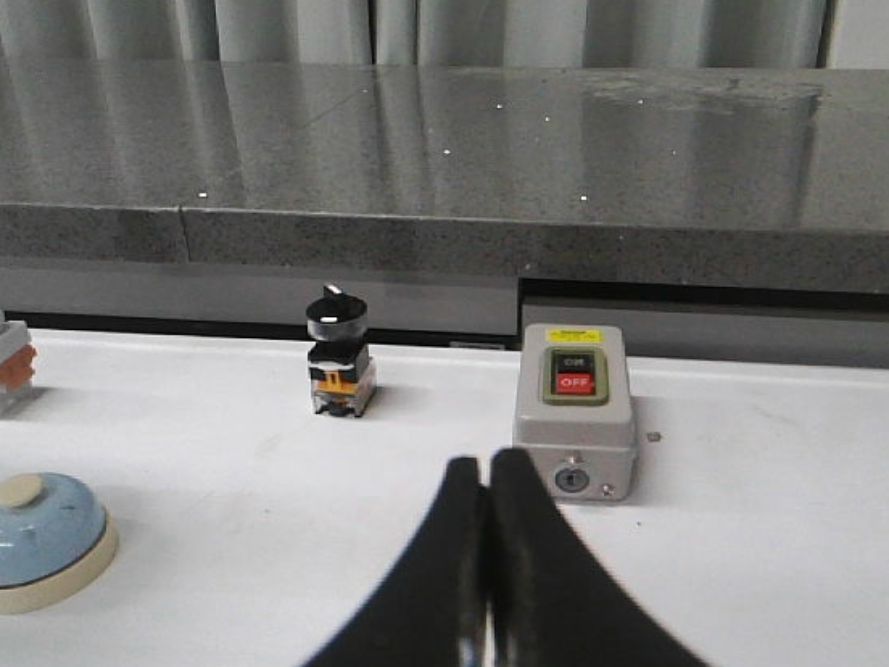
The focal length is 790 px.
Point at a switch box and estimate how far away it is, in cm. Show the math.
Location: (574, 408)
Edges: (517, 410), (631, 414)
Size in pixels = √((631 - 517)² + (414 - 410)²) = 114 px
True size ≈ 5.5 cm
Distance from the camera = focal length · true size / size in pixels = 790 · 5.5 / 114 = 38.1 cm
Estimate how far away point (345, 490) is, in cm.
41.1
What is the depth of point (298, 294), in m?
0.55
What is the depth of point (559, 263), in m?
0.51
